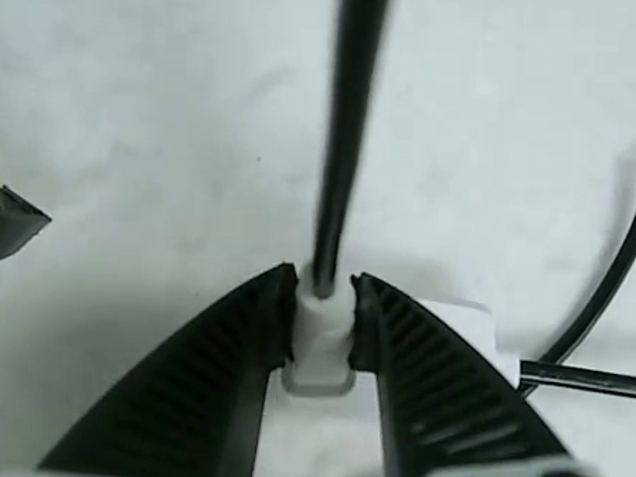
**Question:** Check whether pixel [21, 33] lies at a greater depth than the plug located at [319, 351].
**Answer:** Yes

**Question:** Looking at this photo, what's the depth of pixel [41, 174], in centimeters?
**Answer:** Roughly 18.3 cm

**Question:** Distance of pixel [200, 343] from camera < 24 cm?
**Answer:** Yes

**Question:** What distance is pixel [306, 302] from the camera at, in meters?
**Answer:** Roughly 0.126 m

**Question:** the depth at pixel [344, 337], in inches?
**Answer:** Roughly 5.0 in

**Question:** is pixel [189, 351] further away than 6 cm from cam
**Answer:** Yes

